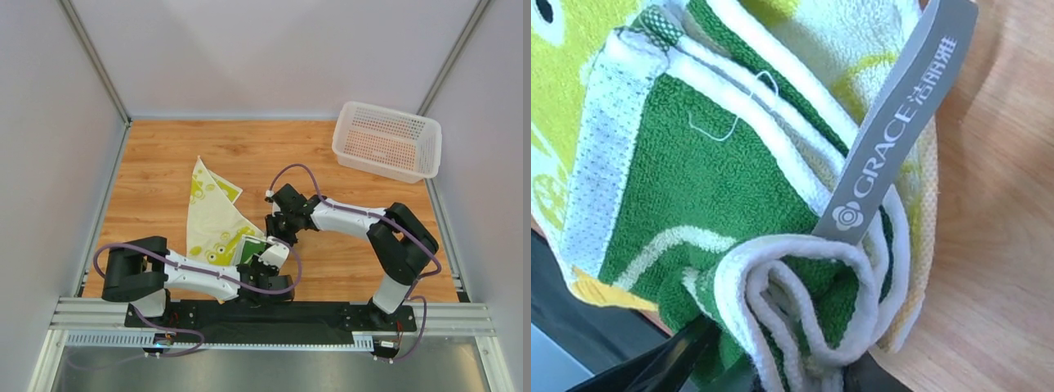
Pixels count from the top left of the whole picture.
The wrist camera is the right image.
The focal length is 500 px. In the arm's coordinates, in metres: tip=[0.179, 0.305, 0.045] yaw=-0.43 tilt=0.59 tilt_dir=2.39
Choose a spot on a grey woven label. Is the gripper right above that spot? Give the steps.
Grey woven label: pixel (901, 107)
Where the gripper would land: (857, 281)
Offset right in the picture: about 0.016 m
Offset up in the picture: about 0.069 m
Picture right, in the arm's axes = (cos(yaw), sin(yaw)) = (cos(-0.43), sin(-0.43)) = (0.909, -0.417)
Picture up, in the arm's axes = (-sin(yaw), cos(yaw)) = (0.417, 0.909)
Move = offset right * picture right + offset up * picture up = 0.016 * (0.909, -0.417) + 0.069 * (0.417, 0.909) = (0.043, 0.056) m
Goal = tip + move = (0.179, 0.305) + (0.043, 0.056) = (0.222, 0.361) m
Distance to move = sqrt(0.043^2 + 0.056^2) = 0.071 m
Lined up (within 0.02 m)? 0.071 >= 0.02, so no
